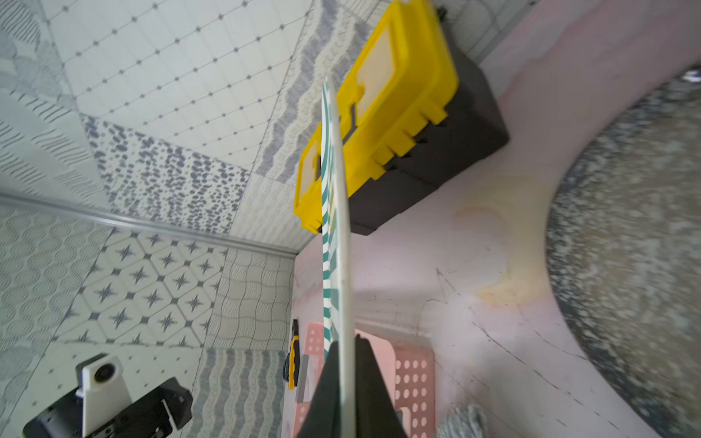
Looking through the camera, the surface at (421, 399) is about 30.6 centimeters away.
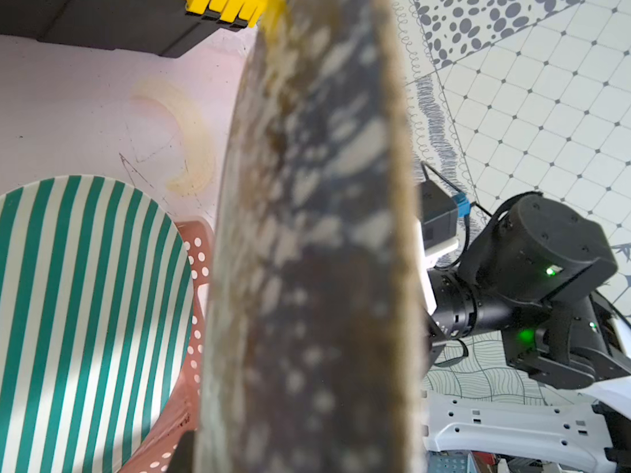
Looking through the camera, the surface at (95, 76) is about 38.3 centimeters away.
